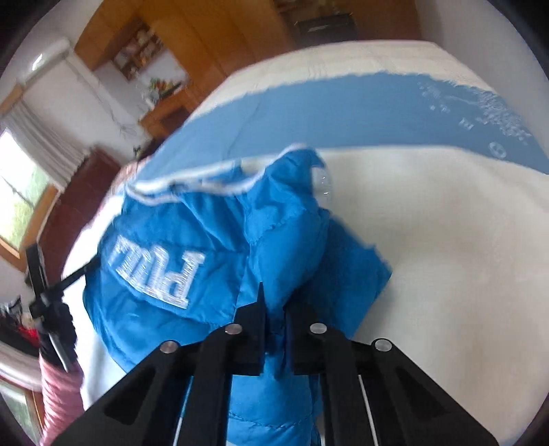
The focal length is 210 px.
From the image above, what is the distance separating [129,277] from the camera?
0.21m

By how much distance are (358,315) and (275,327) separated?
5.9 cm

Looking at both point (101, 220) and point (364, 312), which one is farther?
point (101, 220)

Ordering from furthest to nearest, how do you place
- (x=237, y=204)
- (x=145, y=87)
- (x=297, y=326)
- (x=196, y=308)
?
(x=145, y=87), (x=237, y=204), (x=196, y=308), (x=297, y=326)

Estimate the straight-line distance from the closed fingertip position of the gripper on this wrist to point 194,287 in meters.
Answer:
0.09

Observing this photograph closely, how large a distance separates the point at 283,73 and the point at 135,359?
0.72 meters

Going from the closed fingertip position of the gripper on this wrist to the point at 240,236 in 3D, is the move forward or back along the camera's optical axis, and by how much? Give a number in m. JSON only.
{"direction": "forward", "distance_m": 0.060}

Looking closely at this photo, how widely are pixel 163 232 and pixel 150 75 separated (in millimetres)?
3139

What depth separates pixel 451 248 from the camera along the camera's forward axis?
0.429ft

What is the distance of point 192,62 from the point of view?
137.5 cm

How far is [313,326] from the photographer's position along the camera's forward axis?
0.08m

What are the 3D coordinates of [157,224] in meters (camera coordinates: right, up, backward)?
(-0.148, 0.011, -0.234)

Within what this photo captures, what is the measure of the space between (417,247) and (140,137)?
118.29 inches

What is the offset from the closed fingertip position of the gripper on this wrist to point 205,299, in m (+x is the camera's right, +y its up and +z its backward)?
(-0.060, -0.019, -0.035)

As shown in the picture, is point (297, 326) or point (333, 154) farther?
point (333, 154)

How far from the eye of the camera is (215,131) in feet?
1.40

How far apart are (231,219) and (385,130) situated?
227 mm

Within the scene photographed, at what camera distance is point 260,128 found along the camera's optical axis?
346 mm

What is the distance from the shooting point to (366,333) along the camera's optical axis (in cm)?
13.3

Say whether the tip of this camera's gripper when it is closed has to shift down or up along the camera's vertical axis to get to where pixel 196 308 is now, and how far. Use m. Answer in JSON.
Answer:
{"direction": "down", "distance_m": 0.028}

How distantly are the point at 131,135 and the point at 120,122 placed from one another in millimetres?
239

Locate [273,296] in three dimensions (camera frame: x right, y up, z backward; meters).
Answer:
(-0.001, -0.030, -0.096)

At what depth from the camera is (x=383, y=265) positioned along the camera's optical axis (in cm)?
13.2

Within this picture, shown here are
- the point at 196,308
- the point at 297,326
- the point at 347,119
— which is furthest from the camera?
the point at 347,119

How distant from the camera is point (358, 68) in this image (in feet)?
1.17

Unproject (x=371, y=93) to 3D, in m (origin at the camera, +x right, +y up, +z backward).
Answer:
(0.171, 0.248, -0.283)

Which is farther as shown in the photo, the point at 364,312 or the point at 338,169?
the point at 338,169
